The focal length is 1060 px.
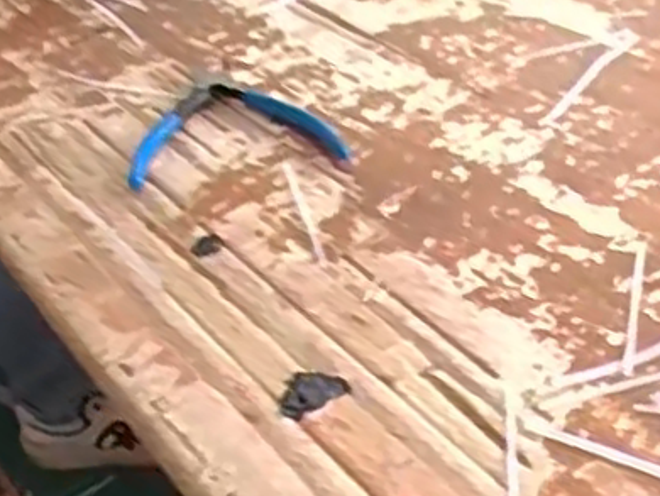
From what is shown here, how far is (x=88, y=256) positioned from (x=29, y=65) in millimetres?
234

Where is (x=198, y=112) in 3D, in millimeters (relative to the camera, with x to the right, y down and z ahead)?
(-84, -87, 678)

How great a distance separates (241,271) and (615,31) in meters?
0.36

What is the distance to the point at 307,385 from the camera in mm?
483

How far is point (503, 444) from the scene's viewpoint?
1.482 ft

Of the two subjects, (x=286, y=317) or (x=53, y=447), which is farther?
(x=53, y=447)

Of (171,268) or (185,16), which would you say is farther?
(185,16)

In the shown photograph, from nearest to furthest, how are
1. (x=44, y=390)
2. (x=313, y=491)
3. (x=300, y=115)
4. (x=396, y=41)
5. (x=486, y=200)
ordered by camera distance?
(x=313, y=491) → (x=486, y=200) → (x=300, y=115) → (x=396, y=41) → (x=44, y=390)

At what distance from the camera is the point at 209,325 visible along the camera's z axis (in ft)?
1.70

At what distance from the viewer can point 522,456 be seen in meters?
0.44

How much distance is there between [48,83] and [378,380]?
0.36m

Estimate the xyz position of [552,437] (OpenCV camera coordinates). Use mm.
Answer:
(93, 80, 451)

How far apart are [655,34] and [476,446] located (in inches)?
16.16

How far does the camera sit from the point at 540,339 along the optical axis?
1.640ft

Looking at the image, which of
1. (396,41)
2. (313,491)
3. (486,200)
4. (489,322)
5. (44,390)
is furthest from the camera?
(44,390)

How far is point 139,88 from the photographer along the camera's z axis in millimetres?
716

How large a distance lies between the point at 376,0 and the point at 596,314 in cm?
38.6

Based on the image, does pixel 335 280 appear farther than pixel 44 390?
No

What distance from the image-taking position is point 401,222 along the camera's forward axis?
0.58 meters

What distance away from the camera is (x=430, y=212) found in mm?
587

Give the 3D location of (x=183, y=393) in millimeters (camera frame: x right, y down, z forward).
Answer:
(-67, 66, 482)

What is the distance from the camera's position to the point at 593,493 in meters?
0.43

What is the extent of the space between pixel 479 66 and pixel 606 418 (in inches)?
12.98
